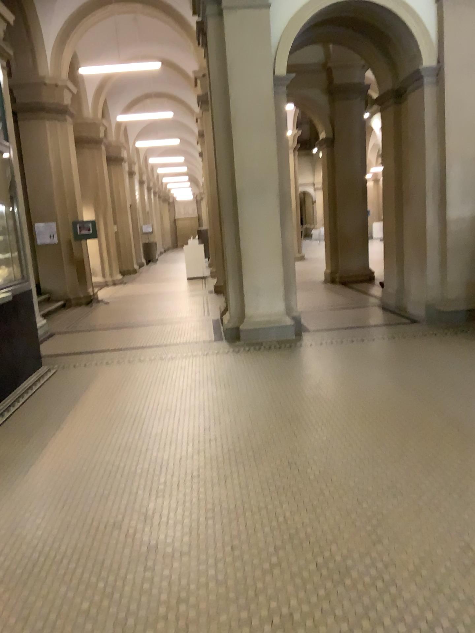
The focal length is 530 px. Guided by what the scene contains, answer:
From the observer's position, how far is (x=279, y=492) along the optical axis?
288cm

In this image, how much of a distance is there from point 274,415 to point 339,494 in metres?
1.26

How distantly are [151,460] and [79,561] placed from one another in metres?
1.03

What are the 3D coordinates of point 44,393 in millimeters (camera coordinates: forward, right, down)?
(4914, -1804, 731)

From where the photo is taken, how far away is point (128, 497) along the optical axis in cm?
294

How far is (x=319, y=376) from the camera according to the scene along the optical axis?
493 cm

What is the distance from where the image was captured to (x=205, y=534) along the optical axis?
253cm

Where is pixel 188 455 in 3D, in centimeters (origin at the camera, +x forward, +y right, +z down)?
(344, -33, 91)

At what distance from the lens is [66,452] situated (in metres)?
3.60

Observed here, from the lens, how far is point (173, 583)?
7.22 feet

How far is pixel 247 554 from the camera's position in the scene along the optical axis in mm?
2361

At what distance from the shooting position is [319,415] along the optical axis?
396 cm

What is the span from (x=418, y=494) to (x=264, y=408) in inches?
64.8

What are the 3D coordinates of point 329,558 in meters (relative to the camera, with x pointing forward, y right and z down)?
(2.29, 0.39, 1.06)

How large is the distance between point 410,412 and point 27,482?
2663 mm

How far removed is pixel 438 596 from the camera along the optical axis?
6.64 feet
